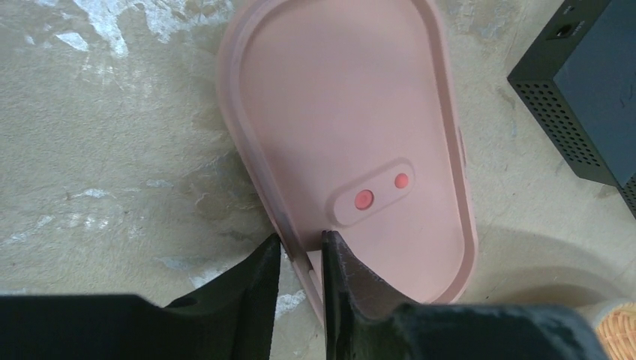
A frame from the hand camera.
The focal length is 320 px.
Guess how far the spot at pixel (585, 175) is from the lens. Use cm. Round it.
20 cm.
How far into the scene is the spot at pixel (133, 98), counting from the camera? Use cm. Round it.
12 cm.
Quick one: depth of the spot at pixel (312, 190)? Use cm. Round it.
14 cm.
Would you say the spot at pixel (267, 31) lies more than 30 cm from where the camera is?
Nope.
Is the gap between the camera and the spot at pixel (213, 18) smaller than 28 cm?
Yep.
